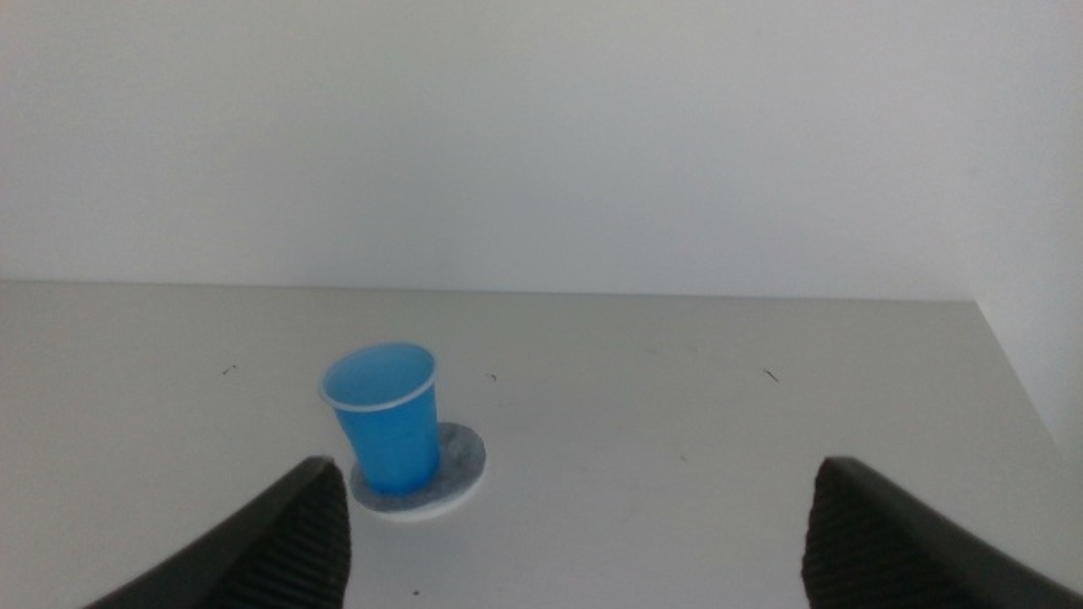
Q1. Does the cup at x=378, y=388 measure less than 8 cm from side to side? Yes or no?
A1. Yes.

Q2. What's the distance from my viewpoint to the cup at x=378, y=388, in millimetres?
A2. Approximately 488 mm.

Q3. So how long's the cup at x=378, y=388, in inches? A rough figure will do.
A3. Probably 4 in.

